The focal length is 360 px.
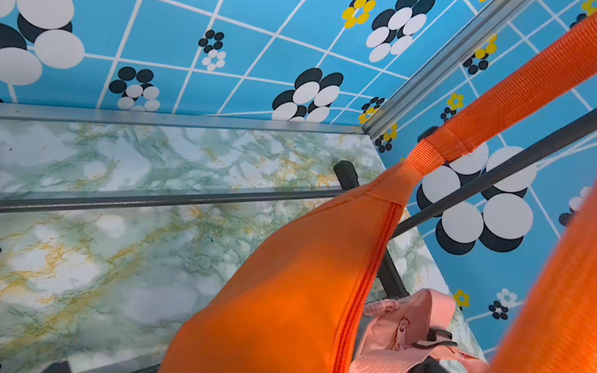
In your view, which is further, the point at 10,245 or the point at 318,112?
the point at 318,112

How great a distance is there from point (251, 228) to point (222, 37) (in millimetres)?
266

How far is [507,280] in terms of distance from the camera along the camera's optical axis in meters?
0.744

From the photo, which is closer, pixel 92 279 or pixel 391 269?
pixel 92 279

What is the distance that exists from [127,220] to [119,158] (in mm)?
89

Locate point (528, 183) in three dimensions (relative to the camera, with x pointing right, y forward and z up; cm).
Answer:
(39.6, 71.1, 0.6)

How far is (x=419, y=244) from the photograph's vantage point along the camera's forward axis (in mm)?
770

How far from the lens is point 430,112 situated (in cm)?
82.5

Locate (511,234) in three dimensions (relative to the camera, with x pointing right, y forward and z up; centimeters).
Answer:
(38.1, 73.4, -8.2)

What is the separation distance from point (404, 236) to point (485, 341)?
0.810ft

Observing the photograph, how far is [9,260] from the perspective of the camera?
1.055 ft

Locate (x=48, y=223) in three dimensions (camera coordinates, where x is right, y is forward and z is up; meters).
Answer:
(-0.283, 0.361, -0.039)

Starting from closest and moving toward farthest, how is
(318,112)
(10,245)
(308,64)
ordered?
1. (10,245)
2. (308,64)
3. (318,112)

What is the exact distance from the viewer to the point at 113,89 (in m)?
0.481

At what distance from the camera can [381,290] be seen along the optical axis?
0.636 meters

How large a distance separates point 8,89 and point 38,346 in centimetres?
30.7

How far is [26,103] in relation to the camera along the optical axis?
0.427 m

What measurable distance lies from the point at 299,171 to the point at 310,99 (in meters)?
0.148

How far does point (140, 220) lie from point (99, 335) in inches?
5.41

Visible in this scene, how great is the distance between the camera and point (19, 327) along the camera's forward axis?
30.3cm

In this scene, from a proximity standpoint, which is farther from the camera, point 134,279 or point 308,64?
point 308,64

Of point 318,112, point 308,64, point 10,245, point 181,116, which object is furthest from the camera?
point 318,112

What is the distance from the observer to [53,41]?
0.381m
